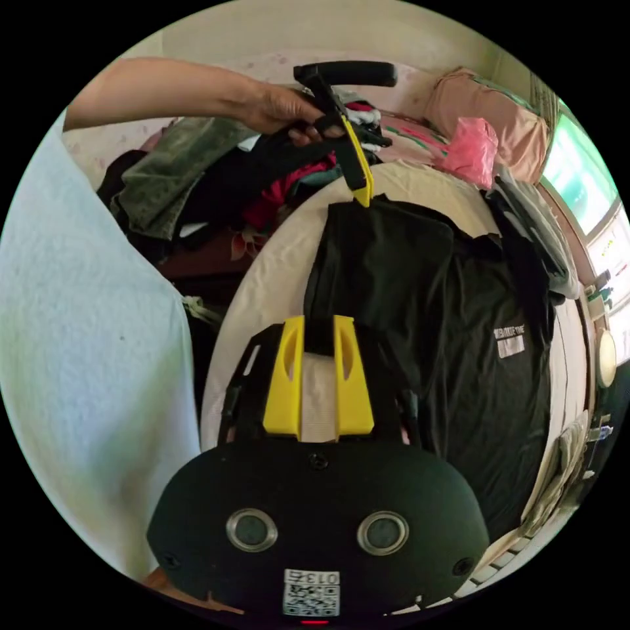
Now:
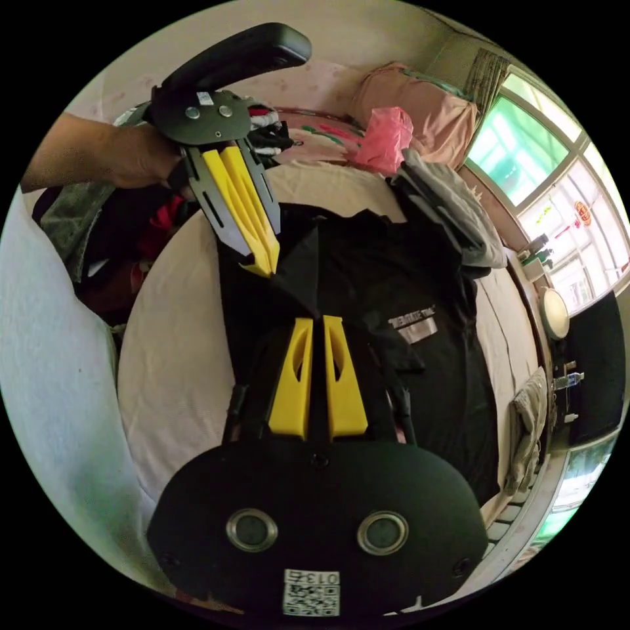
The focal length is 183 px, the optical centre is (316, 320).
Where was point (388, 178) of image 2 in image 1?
[483, 190]
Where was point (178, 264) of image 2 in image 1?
[303, 238]
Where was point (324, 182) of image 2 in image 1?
[431, 186]
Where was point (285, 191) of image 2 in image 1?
[400, 189]
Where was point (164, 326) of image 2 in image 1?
[288, 296]
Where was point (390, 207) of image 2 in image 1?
[487, 220]
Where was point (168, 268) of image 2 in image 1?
[292, 239]
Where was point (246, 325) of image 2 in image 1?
[380, 310]
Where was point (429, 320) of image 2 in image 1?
[520, 338]
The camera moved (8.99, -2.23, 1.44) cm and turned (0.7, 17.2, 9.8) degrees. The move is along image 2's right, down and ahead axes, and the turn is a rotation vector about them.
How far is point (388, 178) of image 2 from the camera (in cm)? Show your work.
Same point in image 1: (483, 190)
Lens distortion: too large to triangulate
Depth ≈ 43.9 cm
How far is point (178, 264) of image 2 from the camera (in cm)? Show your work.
Same point in image 1: (303, 238)
Lens distortion: too large to triangulate
Depth ≈ 21.3 cm
